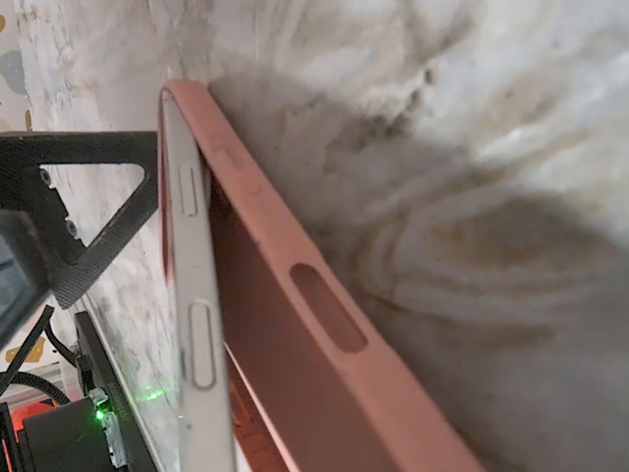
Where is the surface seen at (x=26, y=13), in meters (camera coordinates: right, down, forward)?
(-0.209, -0.150, 0.374)

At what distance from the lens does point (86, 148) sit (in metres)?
0.177

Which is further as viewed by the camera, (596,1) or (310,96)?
(310,96)

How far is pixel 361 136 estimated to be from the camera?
0.108 metres

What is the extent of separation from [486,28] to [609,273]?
35 millimetres

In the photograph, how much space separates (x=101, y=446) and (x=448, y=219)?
0.315 meters

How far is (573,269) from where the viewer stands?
0.078 metres

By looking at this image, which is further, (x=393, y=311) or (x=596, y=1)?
(x=393, y=311)

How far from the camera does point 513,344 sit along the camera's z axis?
87 millimetres

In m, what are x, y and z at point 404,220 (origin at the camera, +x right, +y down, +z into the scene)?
(0.015, -0.002, 0.102)

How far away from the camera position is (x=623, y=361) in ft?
0.246

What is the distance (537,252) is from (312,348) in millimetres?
36

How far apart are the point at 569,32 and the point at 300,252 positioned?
5.1cm

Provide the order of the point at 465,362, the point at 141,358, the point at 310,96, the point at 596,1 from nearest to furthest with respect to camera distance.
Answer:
1. the point at 596,1
2. the point at 465,362
3. the point at 310,96
4. the point at 141,358

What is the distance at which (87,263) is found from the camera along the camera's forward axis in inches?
7.58

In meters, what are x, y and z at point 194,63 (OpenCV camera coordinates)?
(-0.037, -0.047, 0.162)

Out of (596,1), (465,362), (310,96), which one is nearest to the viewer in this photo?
(596,1)

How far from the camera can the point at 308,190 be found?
12.5 centimetres

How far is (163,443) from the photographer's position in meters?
0.280

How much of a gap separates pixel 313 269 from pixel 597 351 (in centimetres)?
4.5

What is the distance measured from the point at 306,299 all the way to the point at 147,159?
0.339ft

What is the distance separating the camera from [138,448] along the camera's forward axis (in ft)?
1.025

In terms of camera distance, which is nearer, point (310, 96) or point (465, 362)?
point (465, 362)
